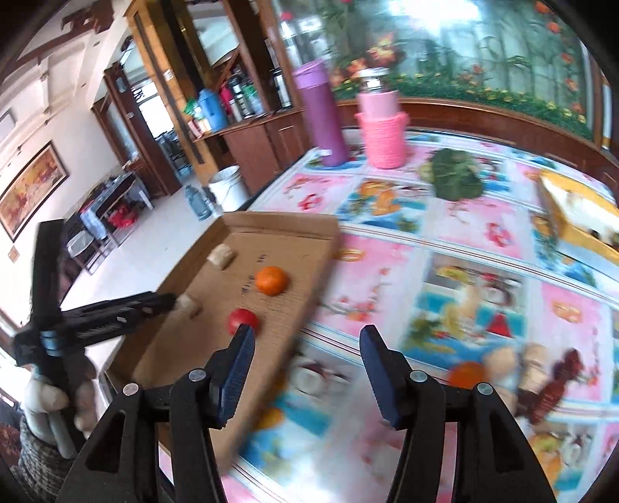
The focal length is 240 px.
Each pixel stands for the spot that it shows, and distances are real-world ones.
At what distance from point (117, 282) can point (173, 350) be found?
8.399ft

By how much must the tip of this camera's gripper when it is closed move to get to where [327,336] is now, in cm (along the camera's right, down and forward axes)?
(1.9, 2.9, 8.7)

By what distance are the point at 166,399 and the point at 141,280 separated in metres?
2.306

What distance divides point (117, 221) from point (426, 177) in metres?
4.327

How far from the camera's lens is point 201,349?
0.236 metres

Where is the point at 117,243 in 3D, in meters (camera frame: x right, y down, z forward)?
(-2.773, -0.344, 2.667)

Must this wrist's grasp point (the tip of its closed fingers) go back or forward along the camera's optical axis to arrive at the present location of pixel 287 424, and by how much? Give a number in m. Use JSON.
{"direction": "forward", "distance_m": 0.038}

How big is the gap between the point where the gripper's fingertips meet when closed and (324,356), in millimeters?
87

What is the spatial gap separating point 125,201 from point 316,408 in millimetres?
4593

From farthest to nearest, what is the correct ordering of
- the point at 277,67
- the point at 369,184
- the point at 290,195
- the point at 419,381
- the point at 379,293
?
1. the point at 277,67
2. the point at 290,195
3. the point at 369,184
4. the point at 379,293
5. the point at 419,381

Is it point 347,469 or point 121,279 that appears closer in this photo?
point 347,469

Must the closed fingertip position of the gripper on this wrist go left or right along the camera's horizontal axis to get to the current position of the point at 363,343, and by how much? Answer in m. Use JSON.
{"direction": "right", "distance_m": 0.027}

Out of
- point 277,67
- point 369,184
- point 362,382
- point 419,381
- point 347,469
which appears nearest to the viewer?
point 419,381

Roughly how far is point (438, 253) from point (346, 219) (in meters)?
0.135

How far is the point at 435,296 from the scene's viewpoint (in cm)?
20.9

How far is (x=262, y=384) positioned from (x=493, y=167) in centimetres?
50.1

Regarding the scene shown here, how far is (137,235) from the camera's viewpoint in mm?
2609

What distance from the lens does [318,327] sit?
22.5 centimetres

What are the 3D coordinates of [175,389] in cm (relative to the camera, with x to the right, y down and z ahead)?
(-4.5, 4.2, 6.5)

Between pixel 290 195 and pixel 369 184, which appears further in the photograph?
pixel 290 195

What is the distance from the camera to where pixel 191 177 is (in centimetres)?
340.5

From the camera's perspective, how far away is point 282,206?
396 mm

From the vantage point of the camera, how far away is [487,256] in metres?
0.214

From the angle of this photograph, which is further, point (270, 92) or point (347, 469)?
point (270, 92)

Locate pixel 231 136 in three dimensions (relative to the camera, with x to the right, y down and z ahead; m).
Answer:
(-0.522, -0.917, 1.430)

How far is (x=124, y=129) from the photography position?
2688 mm

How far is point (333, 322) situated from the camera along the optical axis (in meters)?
0.224
